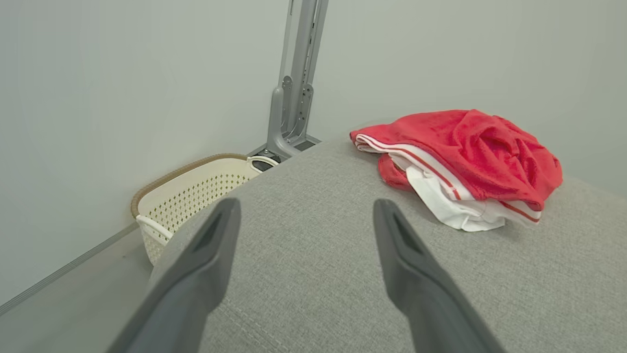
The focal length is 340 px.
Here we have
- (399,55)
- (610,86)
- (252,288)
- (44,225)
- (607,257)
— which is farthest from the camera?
(399,55)

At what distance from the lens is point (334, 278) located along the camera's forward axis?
9.34 inches

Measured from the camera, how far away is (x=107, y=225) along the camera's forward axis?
1.830 ft

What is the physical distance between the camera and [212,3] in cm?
57.7

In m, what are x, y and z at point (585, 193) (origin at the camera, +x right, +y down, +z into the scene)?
(0.329, 0.021, 0.411)

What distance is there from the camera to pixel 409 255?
3.40 inches

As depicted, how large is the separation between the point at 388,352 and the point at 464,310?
148 mm

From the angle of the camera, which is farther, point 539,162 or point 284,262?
point 539,162

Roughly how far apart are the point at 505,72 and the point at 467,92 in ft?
0.258

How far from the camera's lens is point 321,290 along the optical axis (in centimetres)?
22.7

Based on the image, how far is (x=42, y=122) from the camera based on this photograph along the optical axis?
0.403 meters

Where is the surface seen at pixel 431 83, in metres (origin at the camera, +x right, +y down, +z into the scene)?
(0.270, -0.214, 0.789)

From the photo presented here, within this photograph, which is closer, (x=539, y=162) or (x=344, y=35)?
(x=539, y=162)

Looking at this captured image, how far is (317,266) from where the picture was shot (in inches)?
9.56

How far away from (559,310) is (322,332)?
17.6 centimetres

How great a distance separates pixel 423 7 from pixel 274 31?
32.6cm

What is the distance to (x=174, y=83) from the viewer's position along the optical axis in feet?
1.864

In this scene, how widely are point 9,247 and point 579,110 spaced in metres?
1.001

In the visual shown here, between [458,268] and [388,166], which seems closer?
[458,268]

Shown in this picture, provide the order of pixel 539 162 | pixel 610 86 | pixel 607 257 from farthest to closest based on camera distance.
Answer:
1. pixel 610 86
2. pixel 539 162
3. pixel 607 257

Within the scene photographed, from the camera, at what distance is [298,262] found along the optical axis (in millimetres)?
245

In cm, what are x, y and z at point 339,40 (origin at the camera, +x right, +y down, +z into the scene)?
(6.5, -34.0, 85.6)

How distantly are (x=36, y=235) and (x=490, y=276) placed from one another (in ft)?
1.868
